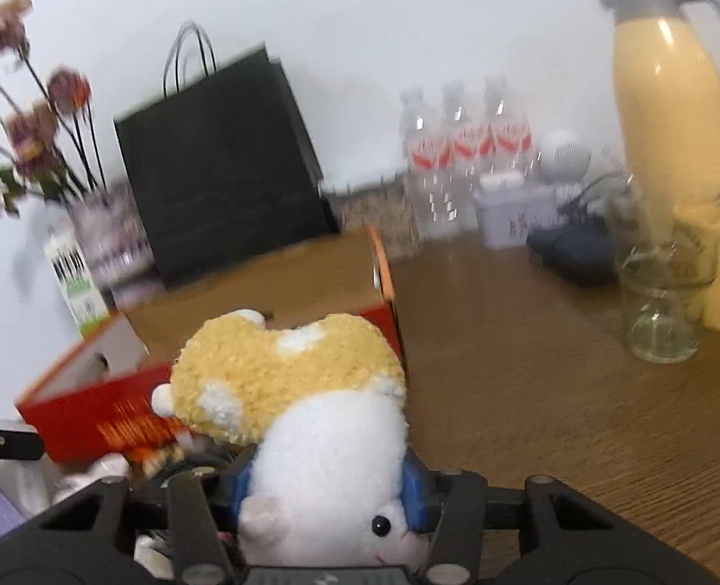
How much distance separates the camera from point (x=328, y=539)? (Unit: centimeters)
Answer: The depth of point (x=328, y=539) is 8.6 cm.
Of point (x=209, y=369) and point (x=98, y=236), which one is farther from the camera?
Answer: Between point (x=98, y=236) and point (x=209, y=369), the one lying at greater depth is point (x=98, y=236).
Where along the depth axis is point (x=514, y=549), counting from the camera? (Unit: centimeters)
Answer: From where the picture was taken, point (x=514, y=549) is about 13.6 cm away.
Can you tell if point (x=324, y=259) is more than 70 cm away from the camera? Reply YES or NO.
Answer: NO.
Has point (x=369, y=174) got more than 120 cm of space between it and the camera? Reply YES or NO.
Answer: NO.
Tell me the distance between point (x=98, y=236) and point (x=369, y=174). (Unit: centimeters)
Answer: The estimated distance from point (x=369, y=174) to point (x=98, y=236) is 39.7 cm.
Depth to point (x=20, y=475), please. (Unit: centimeters)
Answer: In this image, the depth of point (x=20, y=475) is roughly 17.4 cm.
I need the actual distance from point (x=20, y=475) to point (x=209, y=369), not the on-screen one. (Unit: centimeters)
Answer: distance from point (x=20, y=475) to point (x=209, y=369) is roughly 17.3 cm
